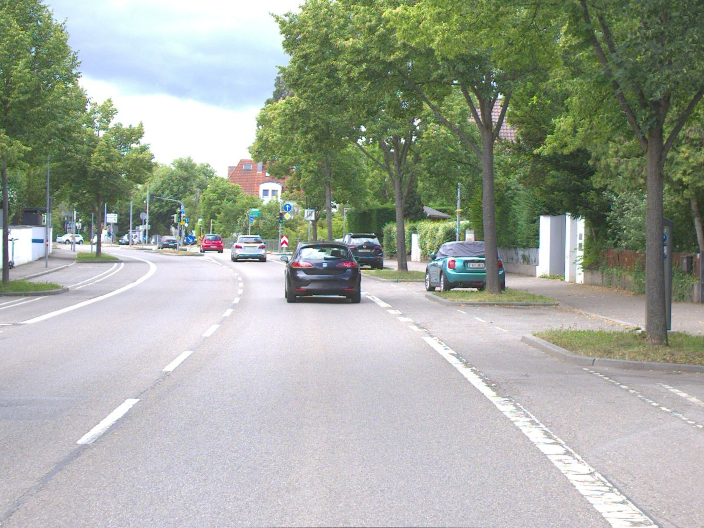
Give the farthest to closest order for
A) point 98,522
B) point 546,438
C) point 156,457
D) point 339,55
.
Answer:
point 339,55 > point 546,438 > point 156,457 > point 98,522

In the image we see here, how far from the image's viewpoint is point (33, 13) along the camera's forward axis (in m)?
39.6

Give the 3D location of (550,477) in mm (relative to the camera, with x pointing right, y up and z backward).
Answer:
(1289, -1378, -9814)

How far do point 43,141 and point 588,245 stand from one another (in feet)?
55.8

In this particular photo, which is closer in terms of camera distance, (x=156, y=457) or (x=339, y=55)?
(x=156, y=457)

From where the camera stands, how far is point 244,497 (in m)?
8.89

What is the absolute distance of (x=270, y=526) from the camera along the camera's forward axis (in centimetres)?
808

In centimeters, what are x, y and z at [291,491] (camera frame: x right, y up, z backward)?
(-37, -138, -920)

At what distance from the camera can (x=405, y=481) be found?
9501mm

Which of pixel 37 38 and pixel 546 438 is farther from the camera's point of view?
pixel 37 38

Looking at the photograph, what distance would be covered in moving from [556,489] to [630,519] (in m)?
1.01

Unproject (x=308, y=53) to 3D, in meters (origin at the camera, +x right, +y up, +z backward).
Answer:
(-1.04, 5.00, -35.92)

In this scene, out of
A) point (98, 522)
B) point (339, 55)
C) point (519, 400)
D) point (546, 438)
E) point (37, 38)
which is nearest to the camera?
point (98, 522)

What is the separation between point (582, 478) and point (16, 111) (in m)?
32.0

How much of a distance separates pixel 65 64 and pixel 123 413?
92.7 ft

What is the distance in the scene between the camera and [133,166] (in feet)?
261

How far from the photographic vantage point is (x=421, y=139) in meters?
55.4

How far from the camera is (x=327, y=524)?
8.11 m

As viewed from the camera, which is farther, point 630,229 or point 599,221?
point 599,221

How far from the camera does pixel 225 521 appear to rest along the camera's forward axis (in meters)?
8.22

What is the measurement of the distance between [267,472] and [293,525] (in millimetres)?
1809

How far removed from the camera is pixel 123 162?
260ft

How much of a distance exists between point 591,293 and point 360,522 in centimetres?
3088
